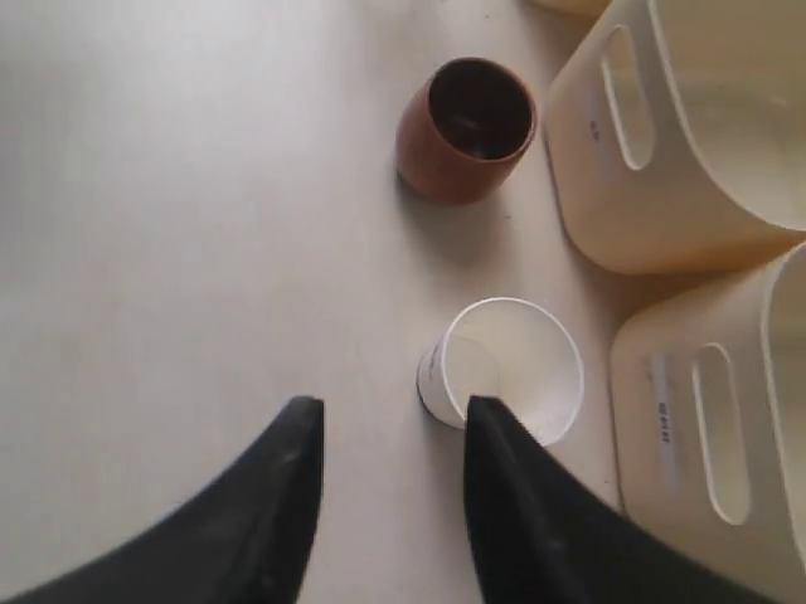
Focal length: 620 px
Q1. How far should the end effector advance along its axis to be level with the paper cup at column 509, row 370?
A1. 21.9 cm

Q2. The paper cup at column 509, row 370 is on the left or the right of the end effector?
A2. right

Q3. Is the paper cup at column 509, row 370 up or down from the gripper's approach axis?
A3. down

